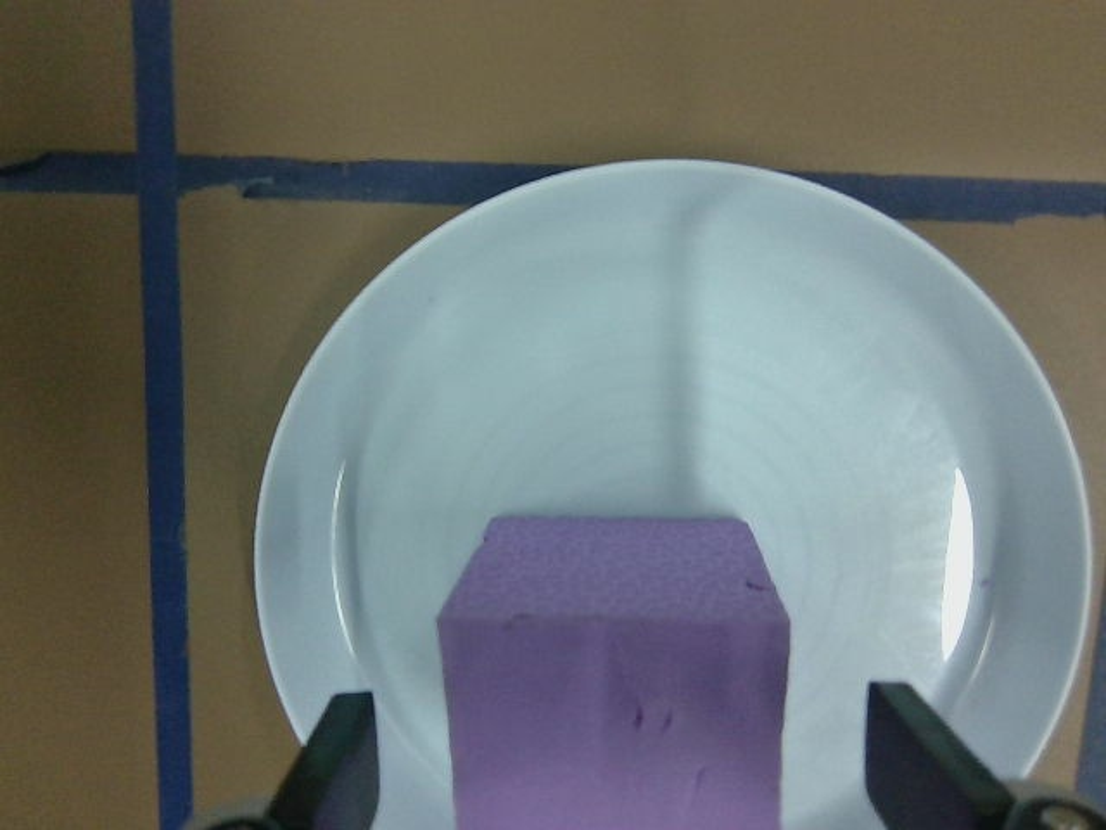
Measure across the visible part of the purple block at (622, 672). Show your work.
True size ~ 6.0 cm
Endpoints: (443, 672), (787, 672)
Size in pixels = 787 - 443 = 344 px
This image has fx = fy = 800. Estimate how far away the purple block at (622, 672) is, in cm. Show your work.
Distance from the camera = focal length * true size / size in pixels = 800 * 6.0 / 344 = 14.0 cm
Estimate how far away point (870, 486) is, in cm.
19.5
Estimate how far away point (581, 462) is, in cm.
19.8
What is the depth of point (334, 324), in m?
0.201
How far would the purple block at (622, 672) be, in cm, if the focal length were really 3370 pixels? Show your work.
Distance from the camera = focal length * true size / size in pixels = 3370 * 6.0 / 344 = 58.8 cm
